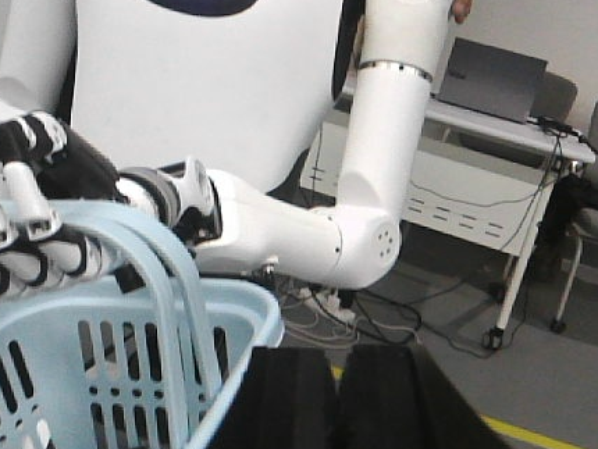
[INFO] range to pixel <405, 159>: 75.5 cm
